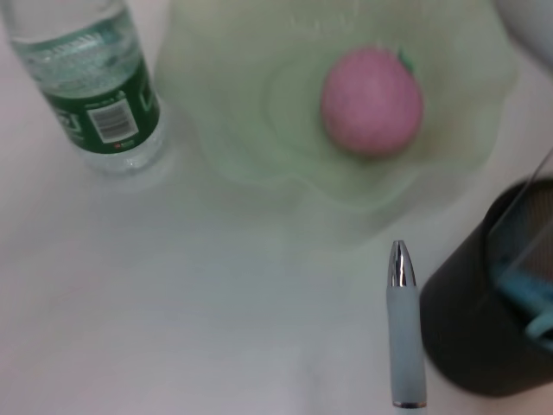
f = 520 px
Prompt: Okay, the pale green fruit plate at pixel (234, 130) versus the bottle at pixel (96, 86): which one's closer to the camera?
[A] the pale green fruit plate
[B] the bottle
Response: [B]

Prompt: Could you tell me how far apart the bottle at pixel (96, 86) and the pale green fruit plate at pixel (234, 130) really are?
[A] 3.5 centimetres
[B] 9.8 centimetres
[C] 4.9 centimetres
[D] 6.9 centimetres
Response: [B]

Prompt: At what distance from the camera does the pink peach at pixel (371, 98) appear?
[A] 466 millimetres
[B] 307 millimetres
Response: [B]

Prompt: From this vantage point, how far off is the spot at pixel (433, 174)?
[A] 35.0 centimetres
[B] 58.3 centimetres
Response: [A]

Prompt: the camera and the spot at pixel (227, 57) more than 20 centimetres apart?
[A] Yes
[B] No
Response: [A]

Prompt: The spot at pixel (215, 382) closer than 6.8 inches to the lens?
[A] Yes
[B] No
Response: [B]

